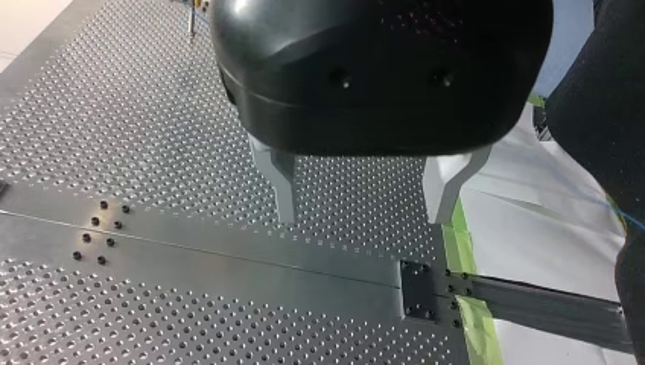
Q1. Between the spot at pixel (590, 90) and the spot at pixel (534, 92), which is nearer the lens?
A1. The spot at pixel (590, 90)

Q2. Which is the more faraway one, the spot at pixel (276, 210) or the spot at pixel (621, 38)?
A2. The spot at pixel (621, 38)

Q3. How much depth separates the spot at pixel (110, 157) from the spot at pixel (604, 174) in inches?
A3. About 12.5 inches

